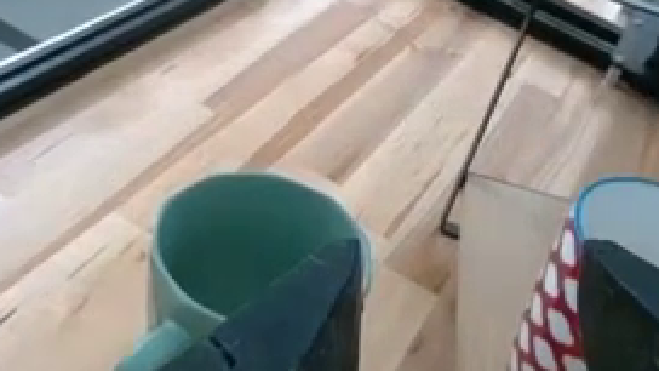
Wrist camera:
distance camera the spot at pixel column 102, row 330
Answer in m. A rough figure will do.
0.39
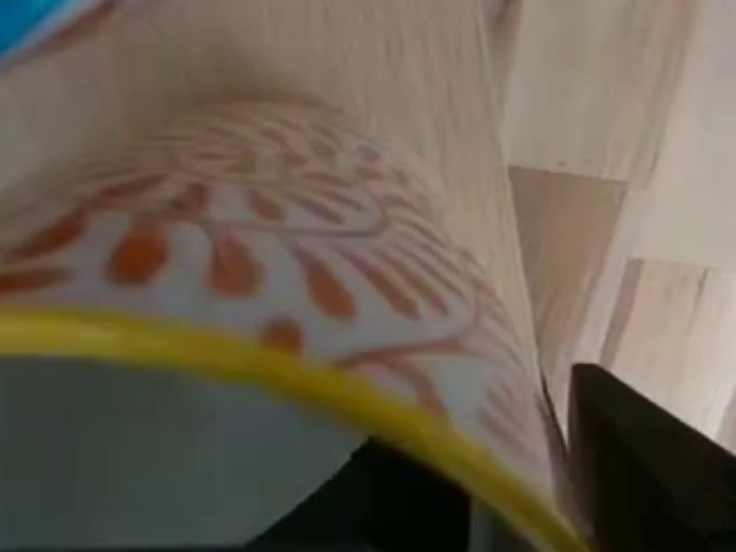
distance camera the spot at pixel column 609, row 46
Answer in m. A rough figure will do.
0.18
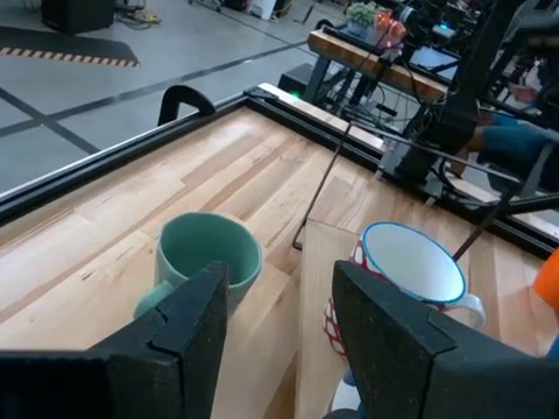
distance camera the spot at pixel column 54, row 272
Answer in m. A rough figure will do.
0.35
